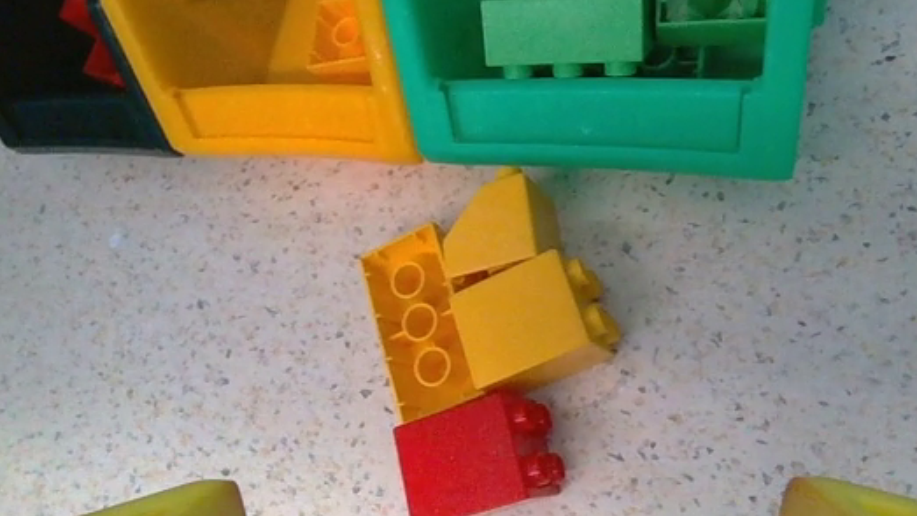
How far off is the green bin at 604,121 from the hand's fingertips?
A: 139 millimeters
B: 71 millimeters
A
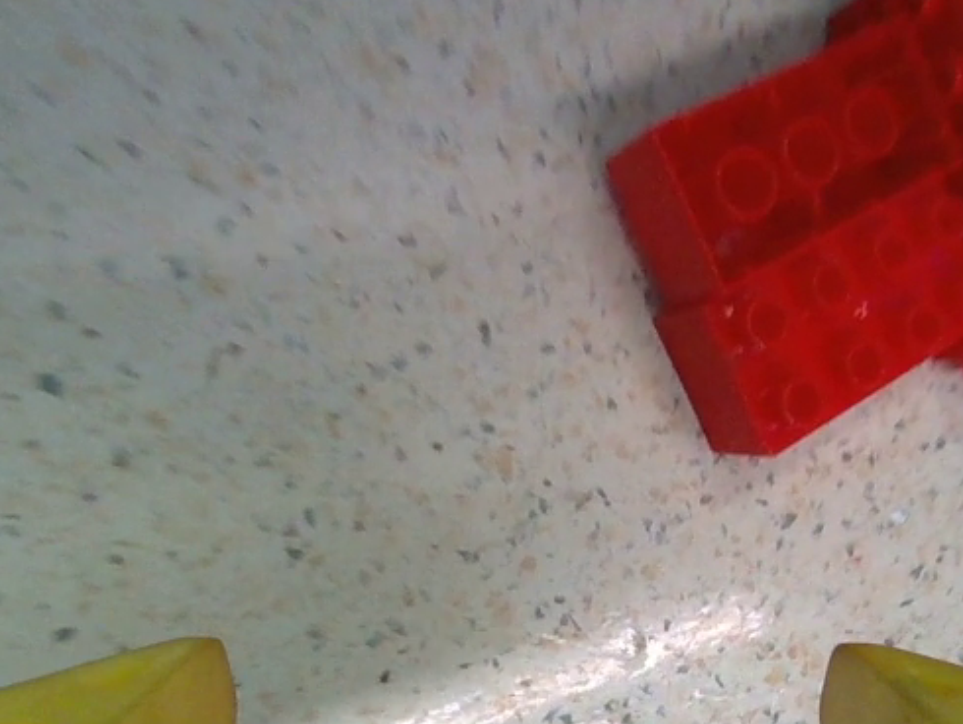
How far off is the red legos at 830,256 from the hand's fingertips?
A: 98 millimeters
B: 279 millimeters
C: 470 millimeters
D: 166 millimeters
A
